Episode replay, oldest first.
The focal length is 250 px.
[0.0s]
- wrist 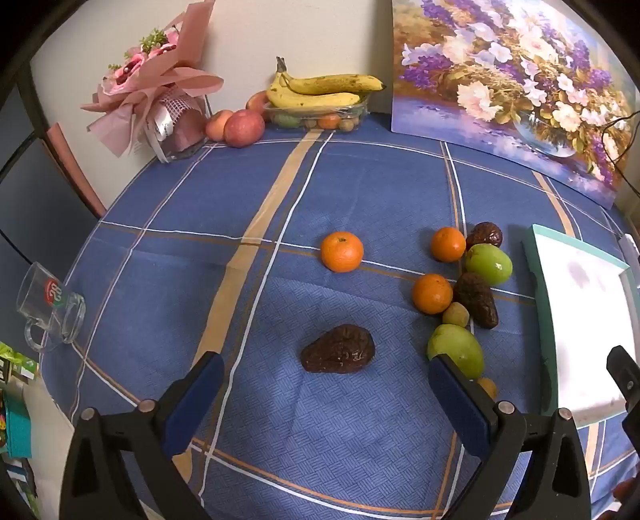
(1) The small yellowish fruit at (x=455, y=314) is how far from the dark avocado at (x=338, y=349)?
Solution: The straight-line distance between the dark avocado at (x=338, y=349) and the small yellowish fruit at (x=455, y=314) is 98 millimeters.
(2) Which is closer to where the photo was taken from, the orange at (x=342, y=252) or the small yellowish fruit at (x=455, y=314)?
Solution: Of the orange at (x=342, y=252) and the small yellowish fruit at (x=455, y=314), the lower depth value goes to the small yellowish fruit.
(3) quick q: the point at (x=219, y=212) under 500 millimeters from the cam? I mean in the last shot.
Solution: Yes
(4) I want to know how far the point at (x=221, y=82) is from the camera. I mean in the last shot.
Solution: From the look of it, the point at (x=221, y=82) is 259 millimeters from the camera.
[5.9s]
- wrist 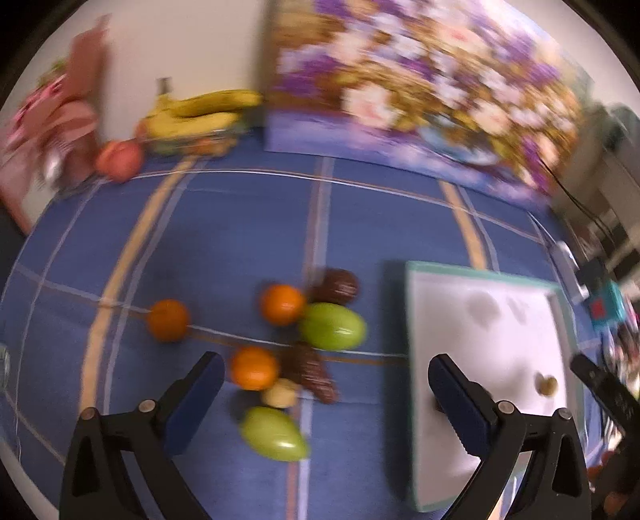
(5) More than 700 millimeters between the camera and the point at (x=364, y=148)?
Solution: No
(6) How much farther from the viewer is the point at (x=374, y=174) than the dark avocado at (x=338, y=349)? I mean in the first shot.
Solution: The difference in camera distance, the point at (x=374, y=174) minus the dark avocado at (x=338, y=349), is 132 millimeters.
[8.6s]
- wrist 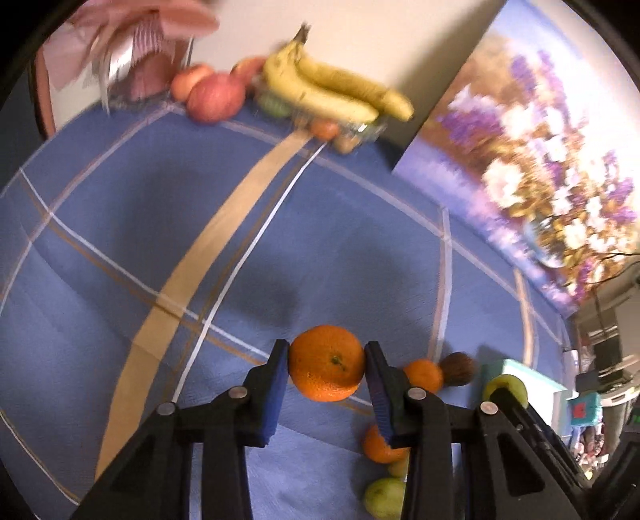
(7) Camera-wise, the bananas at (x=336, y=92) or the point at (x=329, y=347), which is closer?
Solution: Between the bananas at (x=336, y=92) and the point at (x=329, y=347), the one closer to the camera is the point at (x=329, y=347).
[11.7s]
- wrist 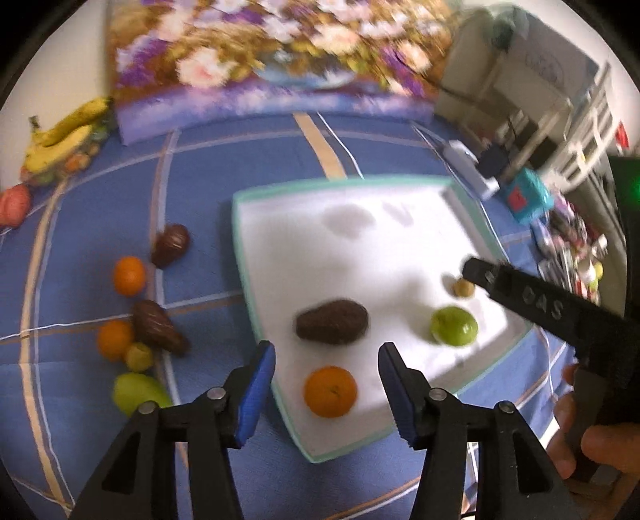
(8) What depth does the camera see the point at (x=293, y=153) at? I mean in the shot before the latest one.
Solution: The point at (x=293, y=153) lies at roughly 260 millimeters from the camera.
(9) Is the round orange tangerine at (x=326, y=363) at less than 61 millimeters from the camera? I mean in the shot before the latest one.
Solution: No
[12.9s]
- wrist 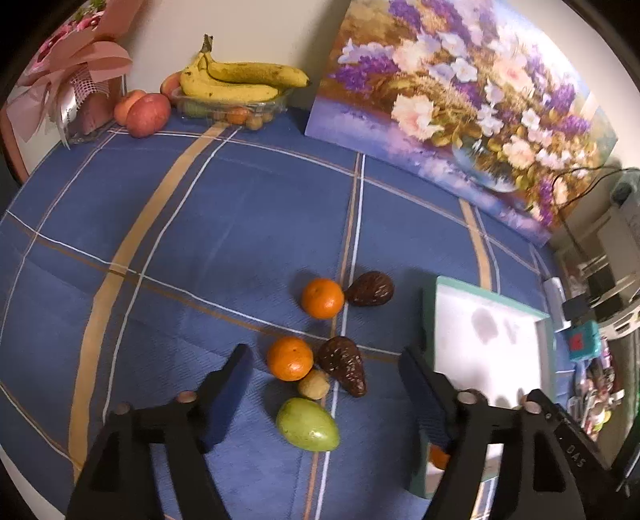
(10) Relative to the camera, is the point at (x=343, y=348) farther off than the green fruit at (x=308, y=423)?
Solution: Yes
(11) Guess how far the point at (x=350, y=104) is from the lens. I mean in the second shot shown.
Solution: The z-distance from the camera to the point at (x=350, y=104) is 284 millimeters.
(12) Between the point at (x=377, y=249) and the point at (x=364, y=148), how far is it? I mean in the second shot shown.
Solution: A string stretched from the point at (x=364, y=148) to the point at (x=377, y=249) would measure 183 millimeters.
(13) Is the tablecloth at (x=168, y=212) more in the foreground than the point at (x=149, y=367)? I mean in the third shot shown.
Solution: No
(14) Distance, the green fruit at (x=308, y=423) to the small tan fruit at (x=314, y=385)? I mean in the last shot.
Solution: A straight line from the green fruit at (x=308, y=423) to the small tan fruit at (x=314, y=385) would be 32 millimeters long.
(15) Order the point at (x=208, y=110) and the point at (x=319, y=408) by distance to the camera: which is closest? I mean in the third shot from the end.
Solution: From the camera's viewpoint, the closer of the point at (x=208, y=110) and the point at (x=319, y=408) is the point at (x=319, y=408).
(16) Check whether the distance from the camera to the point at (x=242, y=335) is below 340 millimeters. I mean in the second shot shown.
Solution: Yes
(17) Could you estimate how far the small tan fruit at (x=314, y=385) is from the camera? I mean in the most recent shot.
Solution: The small tan fruit at (x=314, y=385) has a depth from the camera of 173 millimeters.
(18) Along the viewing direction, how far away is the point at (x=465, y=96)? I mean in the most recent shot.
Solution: The point at (x=465, y=96) has a depth from the camera of 239 millimeters.
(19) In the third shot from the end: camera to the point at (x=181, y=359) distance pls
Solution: Measured from the camera, the point at (x=181, y=359) is 141 millimeters away.
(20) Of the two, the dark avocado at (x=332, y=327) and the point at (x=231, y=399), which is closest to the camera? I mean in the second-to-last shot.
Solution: Checking the dark avocado at (x=332, y=327) against the point at (x=231, y=399), the one with less depth is the point at (x=231, y=399).
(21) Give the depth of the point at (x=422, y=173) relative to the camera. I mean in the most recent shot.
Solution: The point at (x=422, y=173) lies at roughly 356 millimeters from the camera.
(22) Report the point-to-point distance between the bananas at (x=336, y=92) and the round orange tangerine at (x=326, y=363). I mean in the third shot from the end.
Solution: The direct distance between the bananas at (x=336, y=92) and the round orange tangerine at (x=326, y=363) works out to 319 millimeters.
